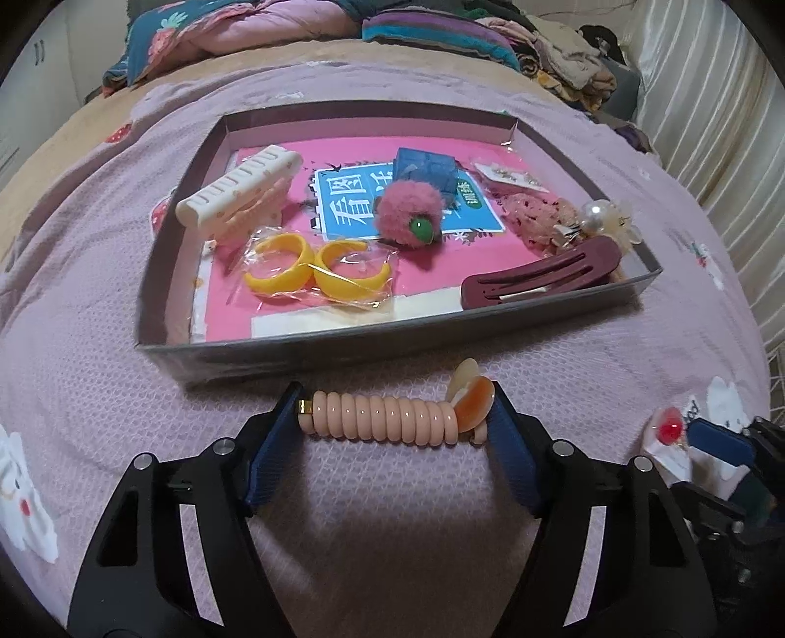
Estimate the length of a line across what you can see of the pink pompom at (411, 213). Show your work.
Physical span ~ 3.5 cm
Edges: (375, 209), (441, 217)
Span in the image = sqrt((441 - 375)**2 + (217 - 209)**2) = 66 px
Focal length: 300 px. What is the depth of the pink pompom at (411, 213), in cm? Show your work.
Depth = focal length * physical span / span in the image = 300 * 3.5 / 66 = 15.9 cm
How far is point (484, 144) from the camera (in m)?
0.278
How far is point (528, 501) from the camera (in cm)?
6.4
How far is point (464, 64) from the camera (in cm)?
64.0
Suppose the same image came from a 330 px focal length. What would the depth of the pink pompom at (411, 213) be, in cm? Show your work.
Depth = focal length * physical span / span in the image = 330 * 3.5 / 66 = 17.5 cm
